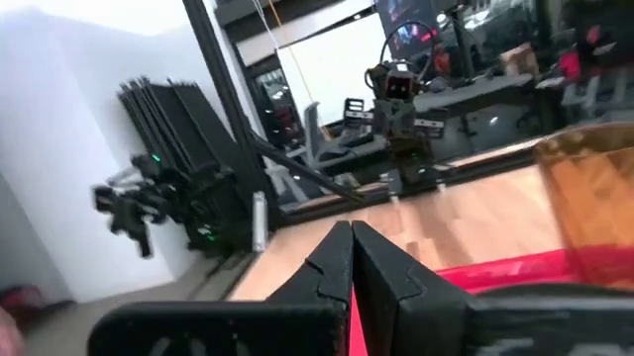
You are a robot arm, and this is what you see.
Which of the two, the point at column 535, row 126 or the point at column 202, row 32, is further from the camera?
The point at column 535, row 126
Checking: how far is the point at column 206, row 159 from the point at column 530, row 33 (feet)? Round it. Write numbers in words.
Eleven feet
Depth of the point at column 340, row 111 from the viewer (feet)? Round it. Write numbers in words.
Twelve feet
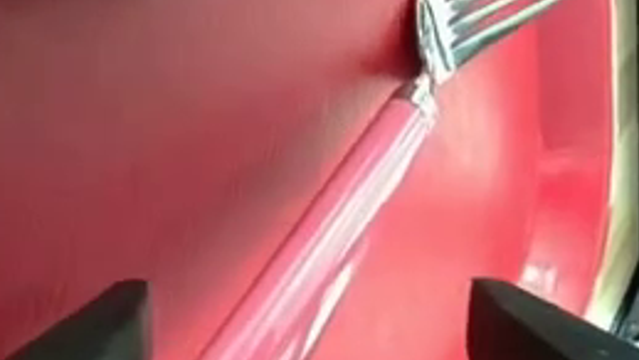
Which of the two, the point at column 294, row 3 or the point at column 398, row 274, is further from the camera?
The point at column 398, row 274
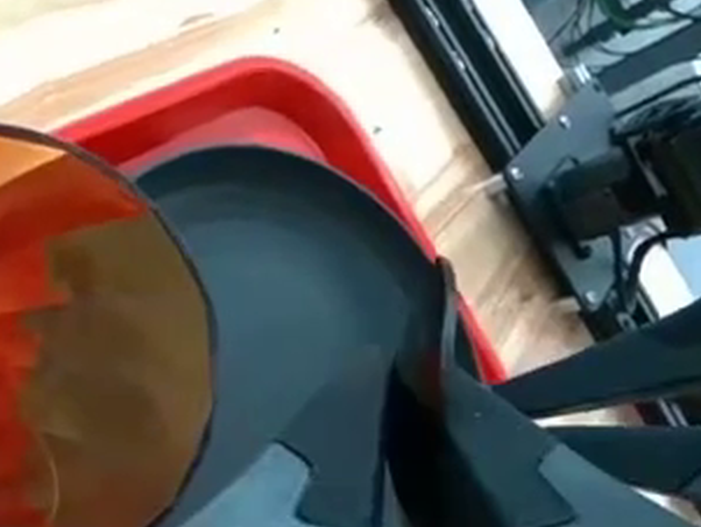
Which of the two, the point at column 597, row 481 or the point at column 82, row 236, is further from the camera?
The point at column 82, row 236
